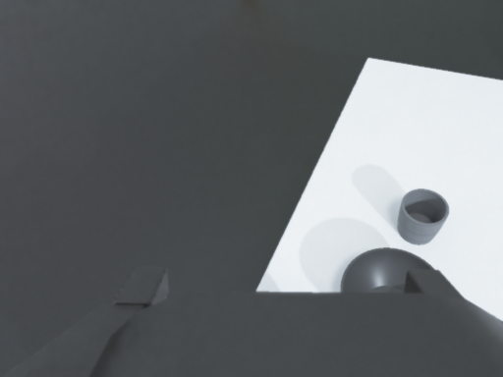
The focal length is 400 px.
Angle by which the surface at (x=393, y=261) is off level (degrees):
58°
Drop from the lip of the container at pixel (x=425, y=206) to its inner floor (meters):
0.044 m
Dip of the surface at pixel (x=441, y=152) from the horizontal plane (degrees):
0°
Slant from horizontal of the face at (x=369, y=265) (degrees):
56°
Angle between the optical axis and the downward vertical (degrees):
38°
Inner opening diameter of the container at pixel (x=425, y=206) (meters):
0.046 m
